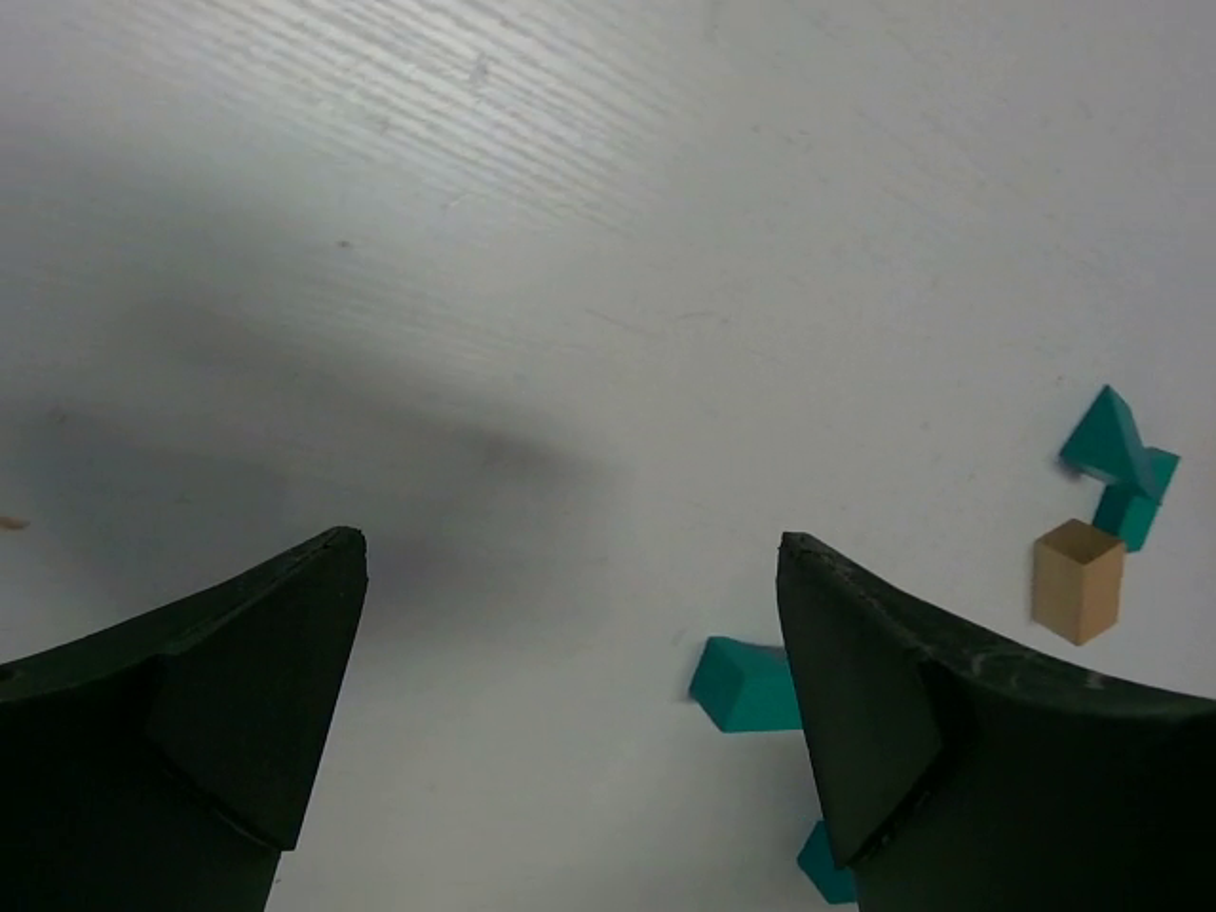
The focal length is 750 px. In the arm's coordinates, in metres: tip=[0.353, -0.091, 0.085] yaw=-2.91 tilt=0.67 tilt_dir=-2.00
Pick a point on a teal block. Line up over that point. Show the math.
Teal block: at (741, 684)
Spot straight below the gripper: (467, 440)
Offset right in the image ≈ 0.084 m
Offset up in the image ≈ -0.097 m
Image right, in the arm's axes = (cos(yaw), sin(yaw)) = (cos(-2.91), sin(-2.91)) = (-0.973, -0.230)
Image up, in the arm's axes = (-sin(yaw), cos(yaw)) = (0.230, -0.973)
Move = offset right × image right + offset up × image up = 0.084 × (-0.973, -0.230) + (-0.097) × (0.230, -0.973) = (-0.104, 0.075) m
Goal = tip + move = (0.353, -0.091) + (-0.104, 0.075) = (0.249, -0.016) m
Length of the move = √((-0.104)² + 0.075²) = 0.128 m
Lined up before the move (within 0.02 m)? 0.128 ≥ 0.02, so no
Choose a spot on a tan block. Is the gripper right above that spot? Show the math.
Tan block: at (1078, 559)
Spot straight below the gripper: (467, 440)
Offset right in the image ≈ 0.259 m
Offset up in the image ≈ -0.088 m
Image right, in the arm's axes = (cos(yaw), sin(yaw)) = (cos(-2.91), sin(-2.91)) = (-0.973, -0.230)
Image up, in the arm's axes = (-sin(yaw), cos(yaw)) = (0.230, -0.973)
Move = offset right × image right + offset up × image up = 0.259 × (-0.973, -0.230) + (-0.088) × (0.230, -0.973) = (-0.272, 0.026) m
Goal = tip + move = (0.353, -0.091) + (-0.272, 0.026) = (0.081, -0.065) m
Length of the move = √((-0.272)² + 0.026²) = 0.273 m
Lined up (within 0.02 m)? 0.273 ≥ 0.02, so no
